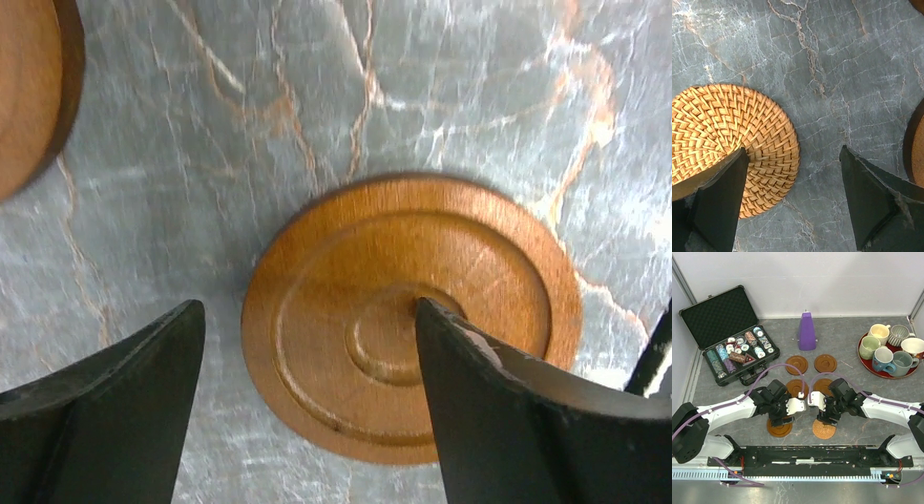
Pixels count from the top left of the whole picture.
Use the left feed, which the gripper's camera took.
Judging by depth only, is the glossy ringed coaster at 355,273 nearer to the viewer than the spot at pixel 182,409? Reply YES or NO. NO.
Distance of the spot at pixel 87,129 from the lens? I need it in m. About 0.134m.
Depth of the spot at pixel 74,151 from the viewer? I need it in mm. About 136mm.
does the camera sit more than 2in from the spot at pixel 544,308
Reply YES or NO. YES.
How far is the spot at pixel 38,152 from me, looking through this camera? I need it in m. About 0.126m.
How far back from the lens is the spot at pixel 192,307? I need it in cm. About 13.5cm.
